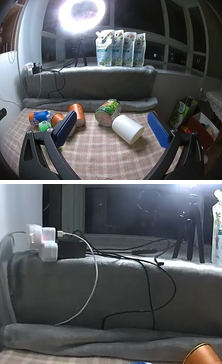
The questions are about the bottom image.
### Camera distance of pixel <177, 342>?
39.5 centimeters

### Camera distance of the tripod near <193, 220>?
45.5 centimeters

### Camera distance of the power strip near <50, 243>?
41.2 centimeters

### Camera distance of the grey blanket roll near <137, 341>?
41.3 centimeters

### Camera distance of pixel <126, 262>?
41.8 centimeters

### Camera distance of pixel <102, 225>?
119.2 centimeters

